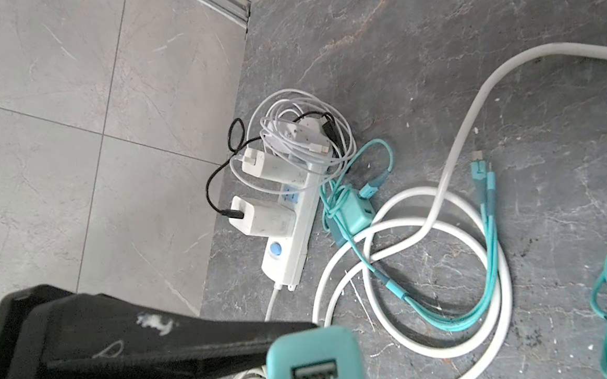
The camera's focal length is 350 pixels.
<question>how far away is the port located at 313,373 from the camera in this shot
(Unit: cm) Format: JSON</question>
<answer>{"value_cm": 9.0}</answer>
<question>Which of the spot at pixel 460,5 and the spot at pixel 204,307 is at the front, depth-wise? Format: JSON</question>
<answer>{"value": "spot at pixel 460,5"}</answer>
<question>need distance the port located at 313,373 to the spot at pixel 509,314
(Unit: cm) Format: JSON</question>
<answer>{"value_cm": 21.0}</answer>
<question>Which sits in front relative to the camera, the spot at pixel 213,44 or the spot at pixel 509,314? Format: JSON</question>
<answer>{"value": "spot at pixel 509,314"}</answer>
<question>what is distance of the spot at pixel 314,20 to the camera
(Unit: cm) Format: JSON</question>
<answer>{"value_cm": 50.5}</answer>
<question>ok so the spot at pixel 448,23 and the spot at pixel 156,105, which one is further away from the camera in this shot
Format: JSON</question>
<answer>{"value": "spot at pixel 156,105"}</answer>
